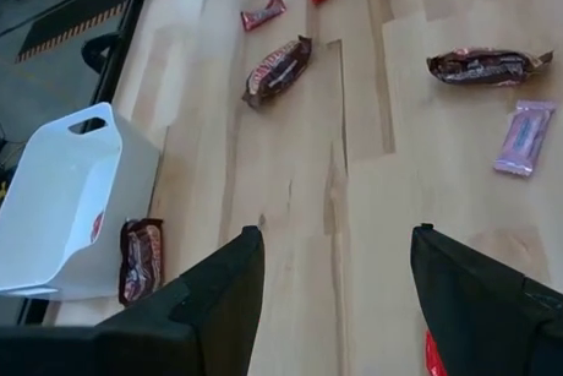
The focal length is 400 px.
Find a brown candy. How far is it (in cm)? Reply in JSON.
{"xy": [469, 65], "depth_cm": 31.3}
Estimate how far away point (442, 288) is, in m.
0.086
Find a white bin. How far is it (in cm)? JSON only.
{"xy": [81, 189], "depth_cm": 49.9}
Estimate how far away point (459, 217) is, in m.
0.285
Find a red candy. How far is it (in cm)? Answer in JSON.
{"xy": [255, 17], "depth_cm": 50.0}
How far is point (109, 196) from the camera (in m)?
0.384
